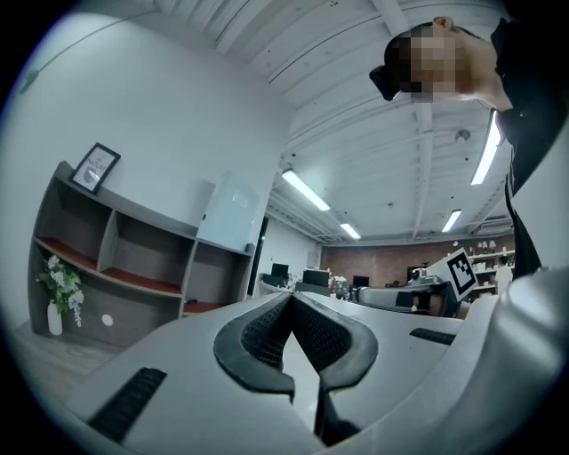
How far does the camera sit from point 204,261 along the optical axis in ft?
1.829

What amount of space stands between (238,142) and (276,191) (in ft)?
7.148

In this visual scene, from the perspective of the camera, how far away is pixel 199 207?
56.4cm

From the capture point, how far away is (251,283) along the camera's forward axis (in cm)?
306.9

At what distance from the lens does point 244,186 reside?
0.631m

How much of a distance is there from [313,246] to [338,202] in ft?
7.695

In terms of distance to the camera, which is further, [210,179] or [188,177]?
[210,179]

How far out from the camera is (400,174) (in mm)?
1744

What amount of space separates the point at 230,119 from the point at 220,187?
56.5 centimetres

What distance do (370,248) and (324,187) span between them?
3.103m

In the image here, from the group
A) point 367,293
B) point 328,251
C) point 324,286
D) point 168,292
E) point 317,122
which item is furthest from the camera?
point 328,251

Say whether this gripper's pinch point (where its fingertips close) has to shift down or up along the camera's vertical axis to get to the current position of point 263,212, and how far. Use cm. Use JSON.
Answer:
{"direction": "up", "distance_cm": 14.5}

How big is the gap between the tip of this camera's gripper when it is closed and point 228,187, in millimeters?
570

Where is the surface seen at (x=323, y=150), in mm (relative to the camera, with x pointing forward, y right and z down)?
(1759, 517, -1111)

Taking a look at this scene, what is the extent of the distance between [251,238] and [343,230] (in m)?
4.236

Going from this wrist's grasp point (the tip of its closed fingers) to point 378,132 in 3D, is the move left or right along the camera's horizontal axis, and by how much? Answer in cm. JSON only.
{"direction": "right", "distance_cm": 111.0}

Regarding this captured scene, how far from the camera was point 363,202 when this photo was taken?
2732 mm

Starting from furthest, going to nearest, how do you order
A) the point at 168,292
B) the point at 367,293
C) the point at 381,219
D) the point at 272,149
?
the point at 381,219
the point at 272,149
the point at 168,292
the point at 367,293

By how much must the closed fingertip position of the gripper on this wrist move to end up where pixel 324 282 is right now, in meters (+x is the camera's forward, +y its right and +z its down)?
(2.272, 0.699, 0.984)

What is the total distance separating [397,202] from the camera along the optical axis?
2.392m

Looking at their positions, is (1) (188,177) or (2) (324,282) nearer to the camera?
(1) (188,177)

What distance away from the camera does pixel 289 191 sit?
287.5 cm

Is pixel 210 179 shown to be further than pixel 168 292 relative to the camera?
Yes

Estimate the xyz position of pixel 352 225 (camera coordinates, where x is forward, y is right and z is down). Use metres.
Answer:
(3.898, 2.000, -0.060)

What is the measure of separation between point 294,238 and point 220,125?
410.3 centimetres

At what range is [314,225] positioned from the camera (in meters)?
3.990

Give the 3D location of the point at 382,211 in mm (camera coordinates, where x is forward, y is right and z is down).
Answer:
(2839, 2297, -391)
